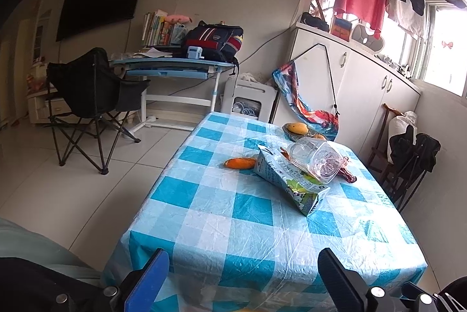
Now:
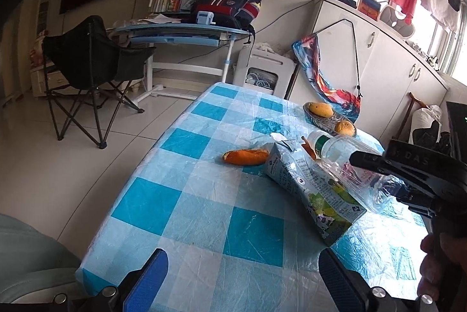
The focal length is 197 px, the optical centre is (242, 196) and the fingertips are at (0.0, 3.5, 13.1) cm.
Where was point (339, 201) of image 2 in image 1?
[309, 184]
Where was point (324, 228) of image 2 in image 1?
[299, 200]
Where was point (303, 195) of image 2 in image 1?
[282, 180]
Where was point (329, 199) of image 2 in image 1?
[301, 183]
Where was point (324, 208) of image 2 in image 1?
[297, 188]
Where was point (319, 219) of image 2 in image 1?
[295, 194]
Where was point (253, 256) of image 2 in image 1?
[252, 219]
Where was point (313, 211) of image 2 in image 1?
[290, 189]
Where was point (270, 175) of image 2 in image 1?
[259, 173]
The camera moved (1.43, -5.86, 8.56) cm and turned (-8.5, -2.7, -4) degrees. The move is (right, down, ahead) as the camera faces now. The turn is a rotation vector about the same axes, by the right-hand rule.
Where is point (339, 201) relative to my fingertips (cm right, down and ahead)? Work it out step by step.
In image 1: (309, 184)
Lens distortion: small
Without the rotation = (309, 184) rotated by (8.5, 2.7, 4) degrees = (323, 159)
Disparity in y = 159 - 201 = -42 px
Pixels from centre = 159 - 196 = -37 px
Depth = (focal length * move down - pixels from centre * move ahead) / disparity = (197 * (-5.86) - (-37) * 8.56) / (-42) = (-1154.42 - (-316.72)) / (-42) = -837.7 / (-42) = 19.9 cm
Right of the camera ~ 10.8 cm
Down from the camera ~ 0.6 cm
Offset = (right, down, depth) - fingertips = (10.8, 0.6, 19.9) - (0.0, 3.5, 13.1) = (10.8, -2.9, 6.8) cm
Would the fingertips close on that exact spot? no
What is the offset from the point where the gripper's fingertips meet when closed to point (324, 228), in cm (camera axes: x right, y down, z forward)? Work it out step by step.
In image 1: (299, 200)
Lens distortion: small
Without the rotation = (299, 200) rotated by (8.5, 2.7, 4) degrees = (310, 175)
Disparity in y = 175 - 228 = -53 px
Pixels from centre = 175 - 196 = -21 px
Depth = (focal length * move down - pixels from centre * move ahead) / disparity = (197 * (-5.86) - (-21) * 8.56) / (-53) = (-1154.42 - (-179.76)) / (-53) = -974.66 / (-53) = 18.4 cm
Right of the camera ~ 8.1 cm
Down from the camera ~ 3.1 cm
Offset = (right, down, depth) - fingertips = (8.1, 3.1, 18.4) - (0.0, 3.5, 13.1) = (8.1, -0.4, 5.3) cm
Would the fingertips close on that exact spot? no
